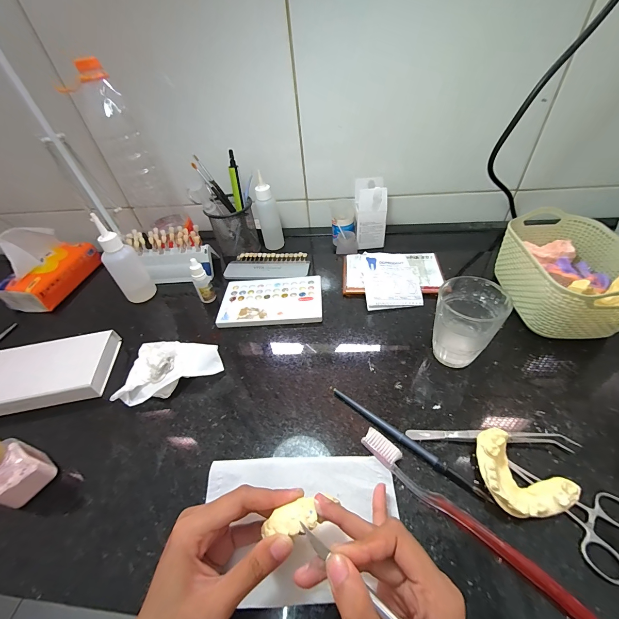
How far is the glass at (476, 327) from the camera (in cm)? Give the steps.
Edge pixels: (463, 276), (463, 368)
Real span across the view ≈ 10.5 cm
Span in the image = 368 - 276 = 92 px
Focal length ≈ 290 px
Distance from the camera = focal length · real span / span in the image = 290 · 10.5 / 92 = 33.1 cm
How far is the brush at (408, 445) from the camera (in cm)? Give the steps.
Edge pixels: (332, 390), (493, 503)
Real span across the view ≈ 19.9 cm
Span in the image = √((493 - 332)² + (503 - 390)²) = 197 px
Distance from the camera = focal length · real span / span in the image = 290 · 19.9 / 197 = 29.3 cm
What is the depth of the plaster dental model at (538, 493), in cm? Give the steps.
Edge pixels: (477, 436), (572, 506)
Real span across the view ≈ 10.1 cm
Span in the image = √((572 - 477)² + (506 - 436)²) = 118 px
Distance from the camera = focal length · real span / span in the image = 290 · 10.1 / 118 = 24.8 cm
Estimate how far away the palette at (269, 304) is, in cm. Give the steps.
Edge pixels: (220, 305), (322, 300)
Real span across the view ≈ 15.9 cm
Span in the image = √((322 - 220)² + (305 - 300)²) = 102 px
Distance from the camera = focal length · real span / span in the image = 290 · 15.9 / 102 = 45.2 cm
